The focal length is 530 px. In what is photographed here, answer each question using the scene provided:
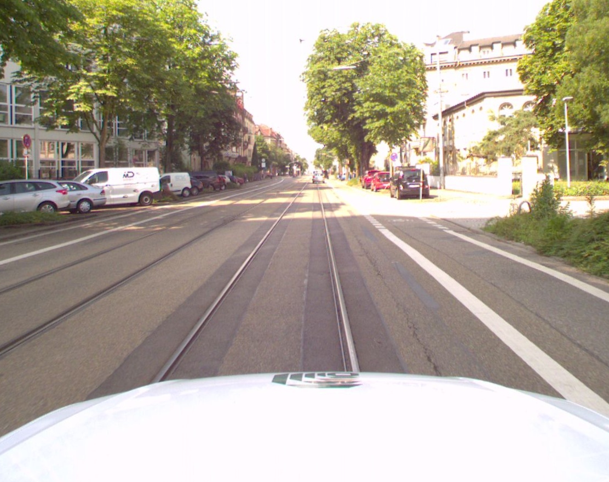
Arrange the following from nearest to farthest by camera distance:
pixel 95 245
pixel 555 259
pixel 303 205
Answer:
1. pixel 555 259
2. pixel 95 245
3. pixel 303 205

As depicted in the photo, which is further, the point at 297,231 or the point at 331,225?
the point at 331,225

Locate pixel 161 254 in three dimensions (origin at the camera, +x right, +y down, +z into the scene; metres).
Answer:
(-2.69, 0.21, 10.12)

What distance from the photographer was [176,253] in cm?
1027

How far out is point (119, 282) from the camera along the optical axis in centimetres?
762

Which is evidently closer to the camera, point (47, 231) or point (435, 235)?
point (435, 235)

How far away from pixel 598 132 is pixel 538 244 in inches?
1019

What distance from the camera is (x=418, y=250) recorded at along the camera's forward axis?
10146 millimetres

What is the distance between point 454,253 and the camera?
9.91 m

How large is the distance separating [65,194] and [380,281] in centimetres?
1681

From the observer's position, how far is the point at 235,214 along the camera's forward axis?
1926 cm

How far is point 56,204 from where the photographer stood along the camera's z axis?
20.2 meters

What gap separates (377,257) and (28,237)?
9.58 metres

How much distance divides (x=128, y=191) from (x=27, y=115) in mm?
17052

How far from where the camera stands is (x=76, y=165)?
41.7m

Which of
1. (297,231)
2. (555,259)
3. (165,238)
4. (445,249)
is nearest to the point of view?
(555,259)

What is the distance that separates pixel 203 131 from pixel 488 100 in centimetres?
2670

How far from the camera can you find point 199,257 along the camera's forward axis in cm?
955

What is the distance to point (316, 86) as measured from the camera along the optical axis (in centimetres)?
4724

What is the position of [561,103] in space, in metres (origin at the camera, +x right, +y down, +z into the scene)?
(14.92, -7.87, 30.02)

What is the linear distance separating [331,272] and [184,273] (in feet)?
7.38

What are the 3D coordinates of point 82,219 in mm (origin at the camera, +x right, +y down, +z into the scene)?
(-7846, -795, 18865)
